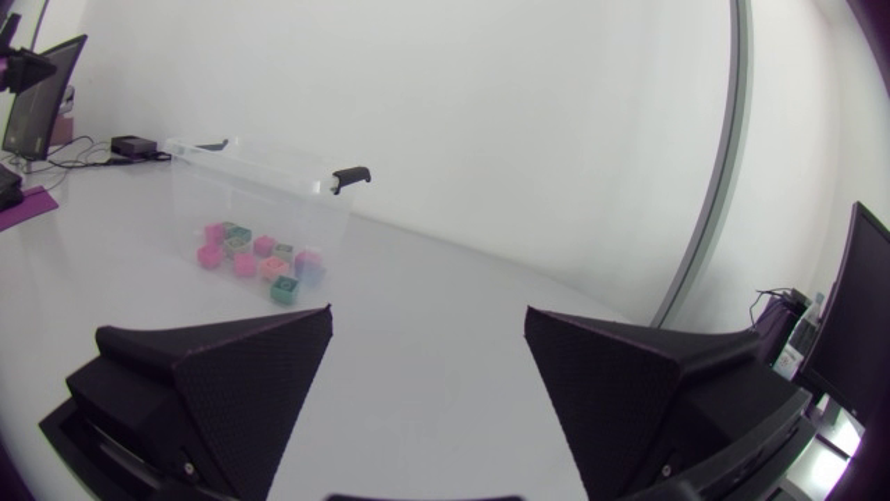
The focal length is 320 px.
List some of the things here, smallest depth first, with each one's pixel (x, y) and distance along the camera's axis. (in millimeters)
- clear plastic storage box: [270, 220]; 322 mm
- green cube: [282, 251]; 340 mm
- pink cube: [263, 245]; 341 mm
- pink cube: [214, 234]; 349 mm
- green cube: [232, 245]; 353 mm
- pink cube: [271, 267]; 355 mm
- pink cube: [308, 260]; 361 mm
- pink cube: [245, 265]; 363 mm
- pink cube: [210, 256]; 369 mm
- green cube: [284, 288]; 373 mm

